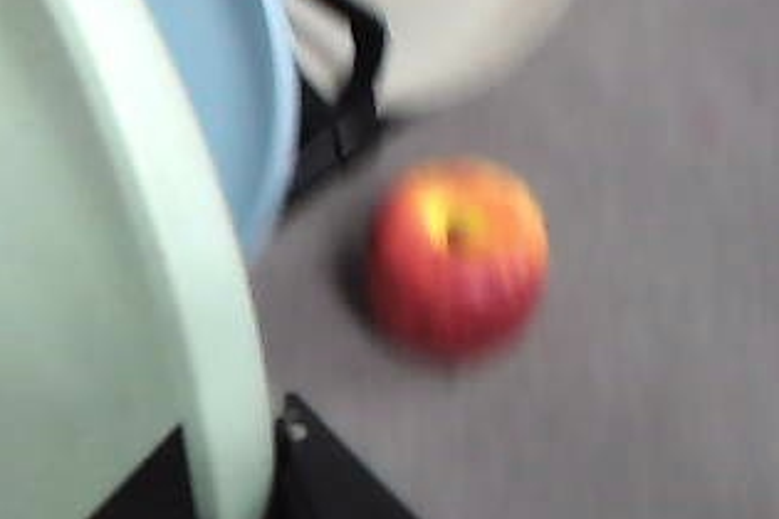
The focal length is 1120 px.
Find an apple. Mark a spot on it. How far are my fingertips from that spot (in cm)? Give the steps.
Where the fingertips would meet: at (249, 434), depth ≈ 13.3 cm
Apple: at (456, 258), depth ≈ 41.0 cm
Forward = object depth − fingertip depth = 41.0 − 13.3 = 27.7 cm
Right of the fingertips ≈ 7.5 cm
Down from the fingertips ≈ -0.8 cm
Distance = √(forward² + right² + down²) = √(27.7² + 7.5² + (-0.8)²) = 28.7 cm
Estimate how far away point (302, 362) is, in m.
0.462
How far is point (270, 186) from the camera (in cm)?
37.5
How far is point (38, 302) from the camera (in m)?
0.154
